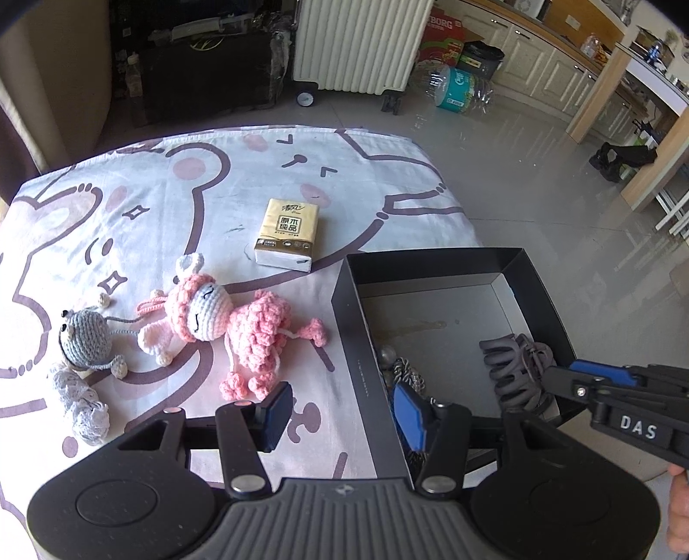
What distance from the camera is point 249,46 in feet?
2.064

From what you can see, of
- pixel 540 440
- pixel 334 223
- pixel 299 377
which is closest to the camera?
pixel 540 440

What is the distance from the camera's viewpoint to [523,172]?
911mm

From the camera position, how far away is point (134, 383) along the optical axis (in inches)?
8.64

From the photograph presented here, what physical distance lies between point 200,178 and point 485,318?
0.376 metres

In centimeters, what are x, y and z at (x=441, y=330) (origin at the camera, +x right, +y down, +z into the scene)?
(9.4, 4.8, 30.1)

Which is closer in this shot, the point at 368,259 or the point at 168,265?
the point at 368,259

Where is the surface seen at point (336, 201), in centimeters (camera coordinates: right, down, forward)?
(-0.9, -9.4, 37.9)

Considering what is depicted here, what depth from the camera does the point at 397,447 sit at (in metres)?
0.176

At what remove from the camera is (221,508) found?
4.8 cm

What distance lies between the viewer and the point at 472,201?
2.416 ft

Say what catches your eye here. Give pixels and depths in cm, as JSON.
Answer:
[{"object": "white radiator", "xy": [357, 42], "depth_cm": 71.9}, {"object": "black open box", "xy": [360, 345], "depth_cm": 22.8}, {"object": "black cabinet", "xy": [206, 72], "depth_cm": 64.0}, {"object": "yellow tissue pack", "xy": [288, 235], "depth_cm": 30.1}, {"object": "grey crochet mouse", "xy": [87, 336], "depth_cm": 19.3}, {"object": "glossy tile floor", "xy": [539, 185], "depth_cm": 89.5}]

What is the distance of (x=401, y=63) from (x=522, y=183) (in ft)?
1.684

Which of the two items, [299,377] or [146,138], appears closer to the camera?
[299,377]

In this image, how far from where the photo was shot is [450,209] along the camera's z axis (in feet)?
1.366

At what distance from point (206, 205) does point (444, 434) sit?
350mm

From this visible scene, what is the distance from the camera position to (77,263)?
27.1 centimetres

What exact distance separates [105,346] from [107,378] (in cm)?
3.2
